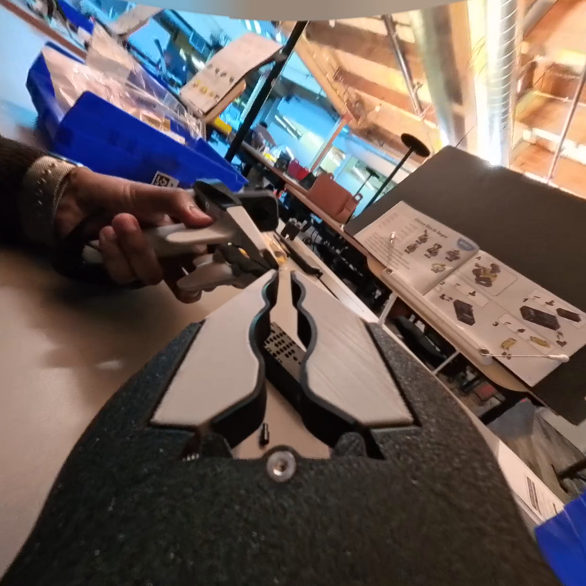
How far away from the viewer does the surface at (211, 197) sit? 21.1 cm
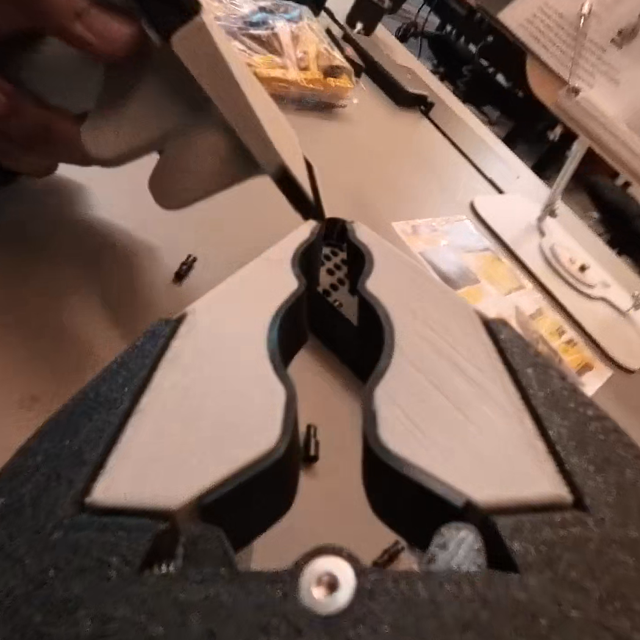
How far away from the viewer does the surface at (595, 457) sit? 7.0 cm
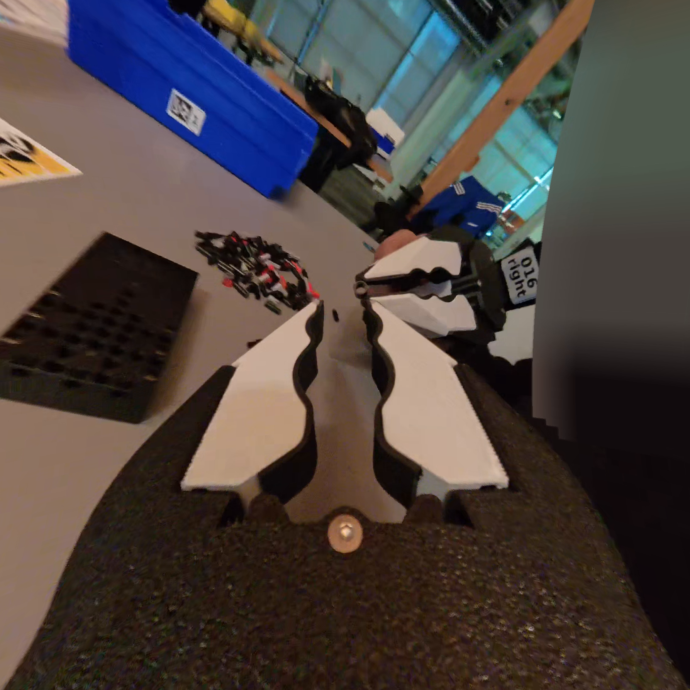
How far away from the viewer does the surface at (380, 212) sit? 222.4 cm
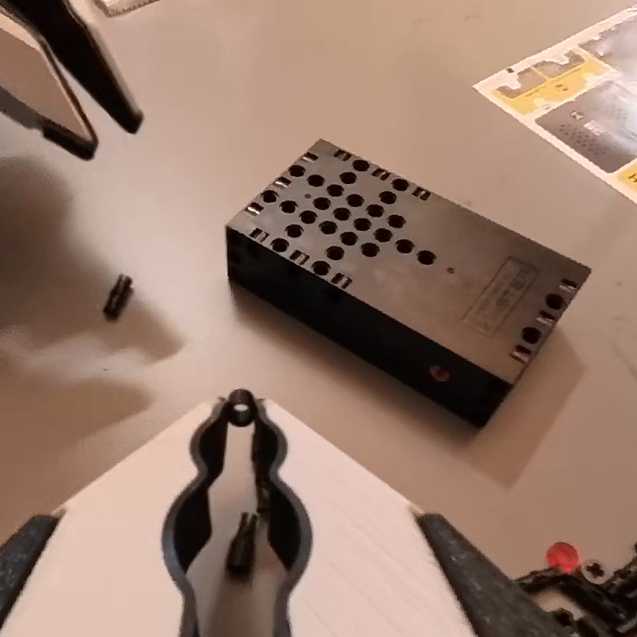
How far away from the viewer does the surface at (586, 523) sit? 17.3 cm
